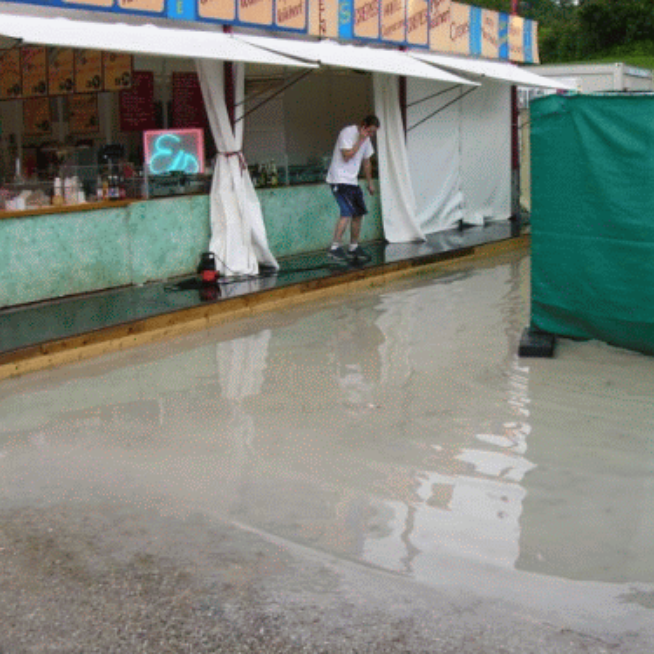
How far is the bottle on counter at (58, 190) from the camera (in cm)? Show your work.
Edges: (58, 177), (58, 205)
Real size: about 27.1 cm
Size in pixels = 205 - 177 = 28 px
Focal length: about 1150 px
Distance = focal length * real size / size in pixels = 1150 * 27.1 / 28 = 1113.0 cm
